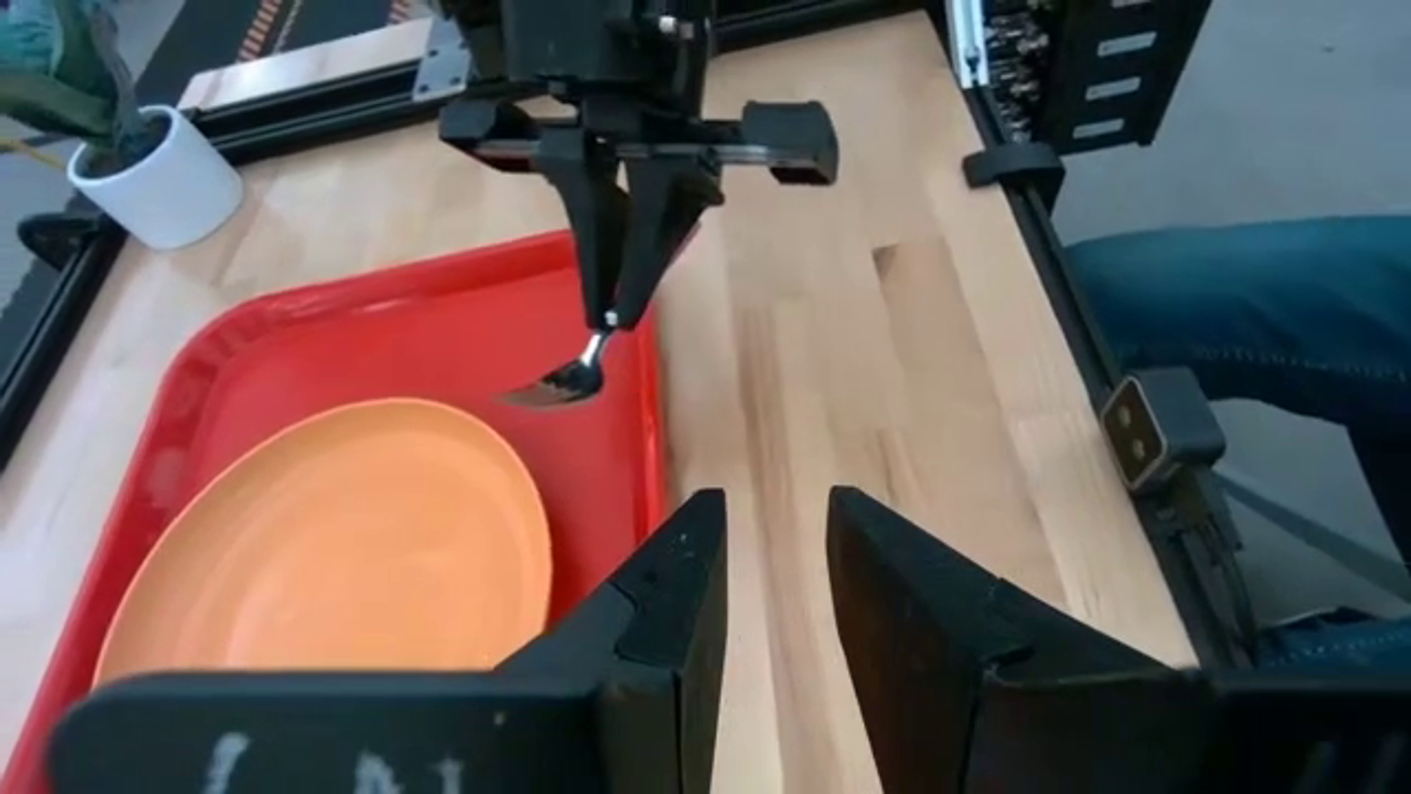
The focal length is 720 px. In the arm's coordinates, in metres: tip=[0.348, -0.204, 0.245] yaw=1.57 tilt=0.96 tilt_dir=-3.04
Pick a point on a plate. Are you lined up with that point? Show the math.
Plate: at (349, 559)
Spot straight below the gripper: (824, 765)
Gap right in the picture ≈ -0.262 m
Gap up in the picture ≈ 0.113 m
Picture right, in the arm's axes = (cos(yaw), sin(yaw)) = (cos(1.57), sin(1.57)) = (0.001, 1.000)
Picture up, in the arm's axes = (-sin(yaw), cos(yaw)) = (-1.000, 0.001)
Move = gap right × picture right + gap up × picture up = -0.262 × (0.001, 1.000) + 0.113 × (-1.000, 0.001) = (-0.113, -0.262) m
New position = tip + move = (0.348, -0.204) + (-0.113, -0.262) = (0.235, -0.466) m
Distance to move = √((-0.113)² + (-0.262)²) = 0.285 m
Lined up (within 0.02 m)? 0.285 ≥ 0.02, so no
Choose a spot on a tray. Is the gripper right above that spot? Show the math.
Tray: at (444, 329)
Spot straight below the gripper: (824, 765)
Gap right in the picture ≈ -0.237 m
Gap up in the picture ≈ 0.277 m
Picture right, in the arm's axes = (cos(yaw), sin(yaw)) = (cos(1.57), sin(1.57)) = (0.001, 1.000)
Picture up, in the arm's axes = (-sin(yaw), cos(yaw)) = (-1.000, 0.001)
Move = gap right × picture right + gap up × picture up = -0.237 × (0.001, 1.000) + 0.277 × (-1.000, 0.001) = (-0.277, -0.237) m
New position = tip + move = (0.348, -0.204) + (-0.277, -0.237) = (0.071, -0.441) m
Distance to move = √((-0.277)² + (-0.237)²) = 0.365 m
Lined up (within 0.02 m)? 0.365 ≥ 0.02, so no
